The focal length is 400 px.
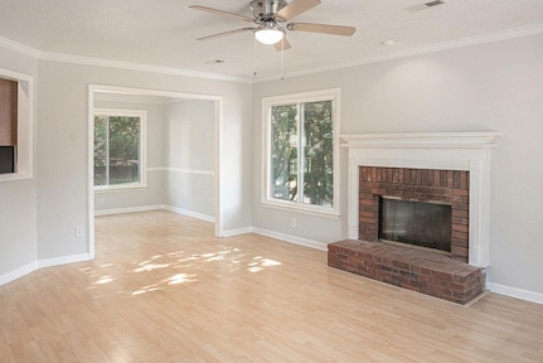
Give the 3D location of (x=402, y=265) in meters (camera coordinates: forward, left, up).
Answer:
(4.27, -1.41, -0.89)

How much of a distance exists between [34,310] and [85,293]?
509mm

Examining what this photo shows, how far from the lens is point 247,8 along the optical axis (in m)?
3.21

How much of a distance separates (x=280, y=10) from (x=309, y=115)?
3.27 metres

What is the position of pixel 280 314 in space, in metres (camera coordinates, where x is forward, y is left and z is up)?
(3.67, -0.08, -1.19)

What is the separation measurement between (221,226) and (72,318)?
10.6ft

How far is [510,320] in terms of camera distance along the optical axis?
11.4 feet

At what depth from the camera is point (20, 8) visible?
3.30m

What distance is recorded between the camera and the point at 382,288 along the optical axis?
14.1 feet

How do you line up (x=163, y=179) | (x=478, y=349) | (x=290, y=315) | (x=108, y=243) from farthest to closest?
1. (x=163, y=179)
2. (x=108, y=243)
3. (x=290, y=315)
4. (x=478, y=349)

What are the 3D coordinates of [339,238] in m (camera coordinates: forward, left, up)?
(5.61, -0.96, -0.80)

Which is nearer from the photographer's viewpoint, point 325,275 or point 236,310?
point 236,310

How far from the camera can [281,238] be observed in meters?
6.51

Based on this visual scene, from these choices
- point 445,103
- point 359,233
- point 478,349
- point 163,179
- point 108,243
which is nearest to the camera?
point 478,349

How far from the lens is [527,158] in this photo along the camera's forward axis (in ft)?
12.5

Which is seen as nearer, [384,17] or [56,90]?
[384,17]

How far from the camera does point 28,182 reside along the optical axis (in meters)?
4.83

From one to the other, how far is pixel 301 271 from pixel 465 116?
2.59 metres

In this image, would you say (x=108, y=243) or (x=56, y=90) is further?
(x=108, y=243)

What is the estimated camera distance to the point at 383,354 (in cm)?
294

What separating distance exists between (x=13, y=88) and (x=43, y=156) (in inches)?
34.0

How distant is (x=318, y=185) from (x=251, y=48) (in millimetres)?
2335

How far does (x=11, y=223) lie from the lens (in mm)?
4603
